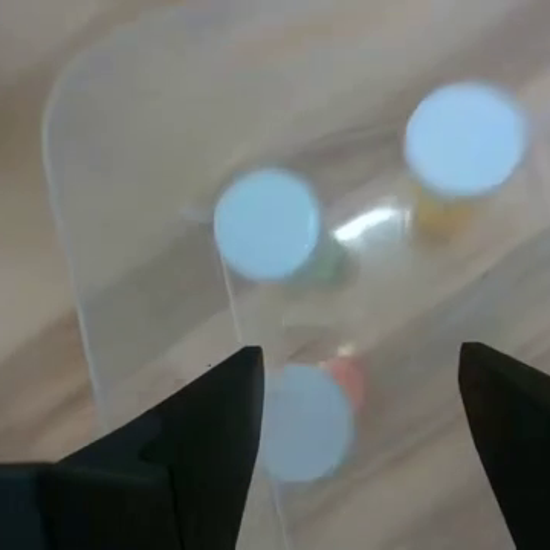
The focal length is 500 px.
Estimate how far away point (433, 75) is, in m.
0.175
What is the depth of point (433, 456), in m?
0.171
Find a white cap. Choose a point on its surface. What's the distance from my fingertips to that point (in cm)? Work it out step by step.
Where the fingertips would meet: at (359, 366), depth ≈ 11.0 cm
White cap: at (269, 211), depth ≈ 11.4 cm
Forward = object depth − fingertip depth = 11.4 − 11.0 = 0.4 cm
Right of the fingertips ≈ -2.0 cm
Down from the fingertips ≈ -3.5 cm
Straight-line distance = √(forward² + right² + down²) = √(0.4² + (-2.0)² + (-3.5)²) = 4.1 cm
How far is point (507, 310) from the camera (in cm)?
16.9
